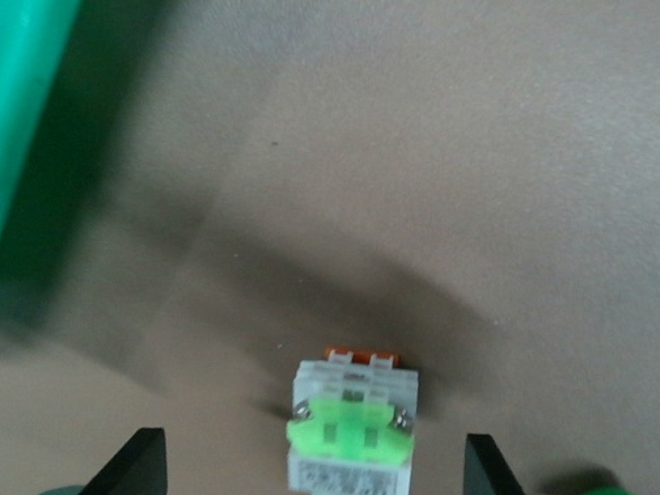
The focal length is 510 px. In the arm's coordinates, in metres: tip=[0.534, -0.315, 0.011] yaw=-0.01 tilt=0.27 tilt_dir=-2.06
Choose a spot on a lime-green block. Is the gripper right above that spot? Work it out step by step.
Lime-green block: pixel (350, 453)
Going straight down, the gripper lands at: (316, 463)
Gap right in the image ~ 0.013 m
Gap up in the image ~ 0.015 m
Image right, in the arm's axes = (cos(yaw), sin(yaw)) = (cos(-0.01), sin(-0.01)) = (1.000, -0.010)
Image up, in the arm's axes = (-sin(yaw), cos(yaw)) = (0.010, 1.000)
Move = gap right * image right + gap up * image up = 0.013 * (1.000, -0.010) + 0.015 * (0.010, 1.000) = (0.013, 0.015) m
Goal = tip + move = (0.534, -0.315) + (0.013, 0.015) = (0.547, -0.300) m
Length of the move = sqrt(0.013**2 + 0.015**2) = 0.01985 m
Lined up (within 0.02 m)? 0.01985 < 0.02, so yes
